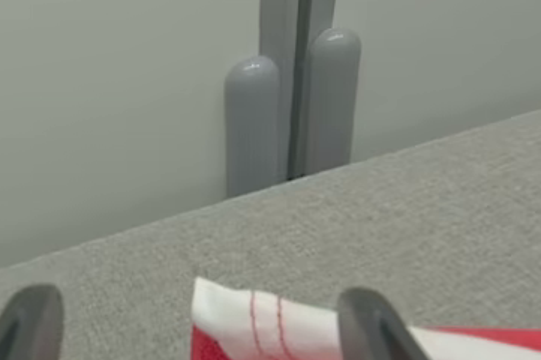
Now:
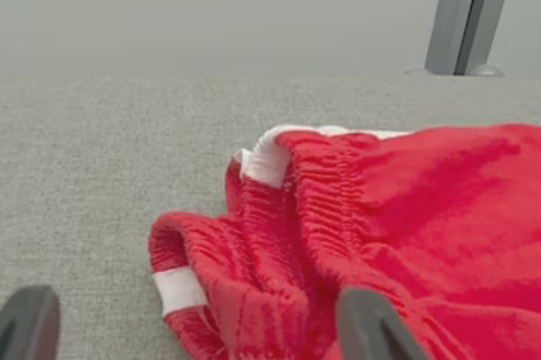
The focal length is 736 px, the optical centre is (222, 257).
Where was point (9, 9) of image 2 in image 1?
out of view
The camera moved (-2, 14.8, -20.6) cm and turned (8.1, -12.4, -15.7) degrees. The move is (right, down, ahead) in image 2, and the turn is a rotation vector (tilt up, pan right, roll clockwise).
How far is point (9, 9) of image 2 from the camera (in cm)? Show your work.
Same point in image 1: out of view, so can't triangulate
Depth: about 66.4 cm
